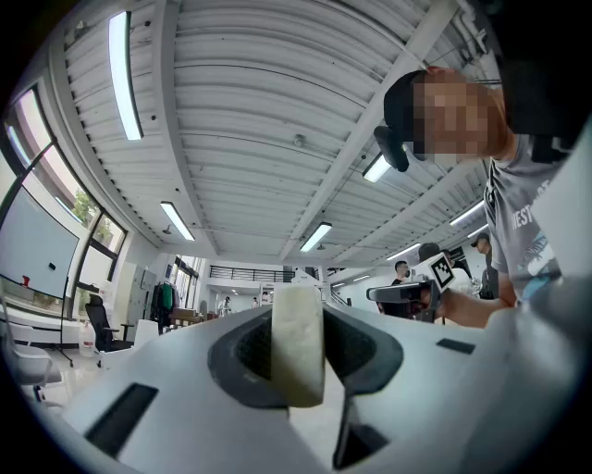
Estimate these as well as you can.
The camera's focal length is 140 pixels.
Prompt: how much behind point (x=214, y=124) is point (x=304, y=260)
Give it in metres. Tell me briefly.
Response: Approximately 3.6m.

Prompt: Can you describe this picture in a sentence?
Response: A wide-angle view from a gripper shows a pale block in front of a large, bright indoor workspace, with a person in a dark cap and grey T-shirt on the right and an office chair near the windows on the left.

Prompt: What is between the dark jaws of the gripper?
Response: a pale, off-white block

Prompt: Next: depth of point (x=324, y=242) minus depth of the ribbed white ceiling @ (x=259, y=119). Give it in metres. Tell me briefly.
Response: Depth difference is 2.6m.

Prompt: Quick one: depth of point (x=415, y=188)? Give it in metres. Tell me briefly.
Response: It's about 2.0m away.

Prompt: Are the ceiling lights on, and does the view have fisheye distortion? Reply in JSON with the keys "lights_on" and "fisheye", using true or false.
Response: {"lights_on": true, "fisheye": true}

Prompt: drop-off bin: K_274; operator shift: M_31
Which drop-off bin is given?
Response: The drop-off bin is K_274.

